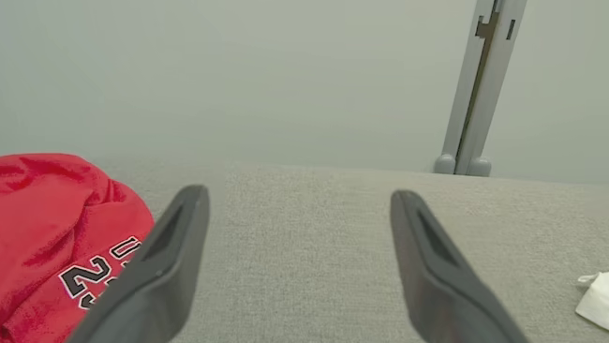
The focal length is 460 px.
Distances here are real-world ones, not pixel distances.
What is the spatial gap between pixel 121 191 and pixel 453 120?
67.2cm

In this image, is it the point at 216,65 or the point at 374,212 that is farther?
the point at 216,65

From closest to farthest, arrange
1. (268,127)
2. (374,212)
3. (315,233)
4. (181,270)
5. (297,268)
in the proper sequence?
(181,270) → (297,268) → (315,233) → (374,212) → (268,127)

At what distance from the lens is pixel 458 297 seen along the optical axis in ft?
0.257

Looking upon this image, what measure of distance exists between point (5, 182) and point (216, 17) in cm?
51.5

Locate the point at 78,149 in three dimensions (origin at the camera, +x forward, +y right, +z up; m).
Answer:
(0.842, -0.427, 0.042)

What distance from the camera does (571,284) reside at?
0.341m

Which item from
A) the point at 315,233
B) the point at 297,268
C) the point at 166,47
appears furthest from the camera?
the point at 166,47

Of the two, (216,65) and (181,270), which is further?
(216,65)

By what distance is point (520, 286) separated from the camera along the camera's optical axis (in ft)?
1.094

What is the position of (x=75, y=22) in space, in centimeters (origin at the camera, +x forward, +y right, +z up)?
(75.3, -38.7, 25.3)

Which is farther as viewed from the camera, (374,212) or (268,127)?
(268,127)

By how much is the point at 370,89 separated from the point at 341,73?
0.061 meters

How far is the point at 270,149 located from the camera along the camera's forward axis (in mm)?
873

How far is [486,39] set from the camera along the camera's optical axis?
0.813 meters

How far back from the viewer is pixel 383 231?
380 mm

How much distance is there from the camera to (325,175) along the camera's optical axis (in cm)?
48.0

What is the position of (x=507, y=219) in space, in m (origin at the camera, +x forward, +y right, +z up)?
(0.423, 0.184, -0.044)

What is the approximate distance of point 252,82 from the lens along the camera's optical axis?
817mm

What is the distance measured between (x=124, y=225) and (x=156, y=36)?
53.6 centimetres

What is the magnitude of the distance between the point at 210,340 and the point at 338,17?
0.637 meters

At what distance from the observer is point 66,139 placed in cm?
83.8

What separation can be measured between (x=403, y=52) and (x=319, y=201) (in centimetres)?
48.1
